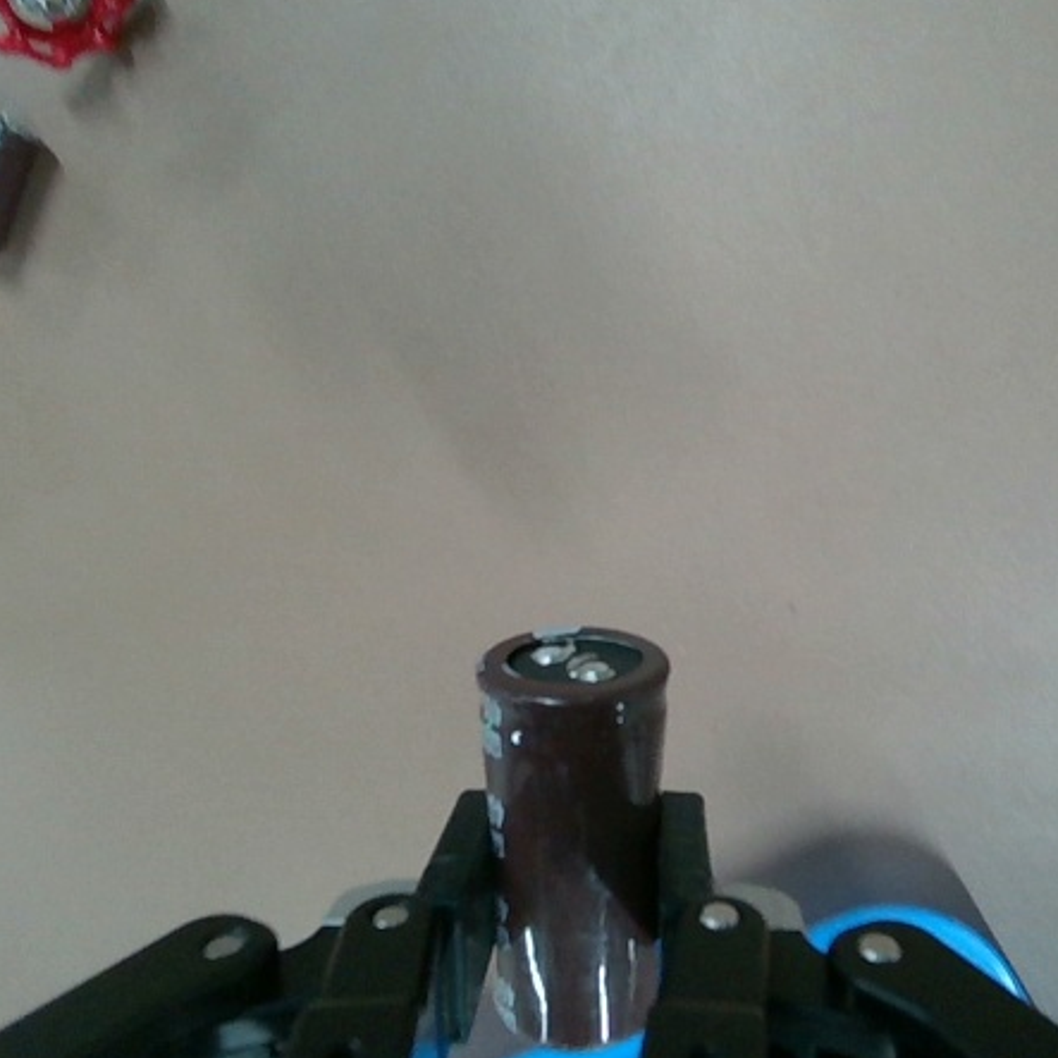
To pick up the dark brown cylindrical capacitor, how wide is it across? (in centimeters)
2.6
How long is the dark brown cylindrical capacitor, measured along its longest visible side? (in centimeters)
6.5
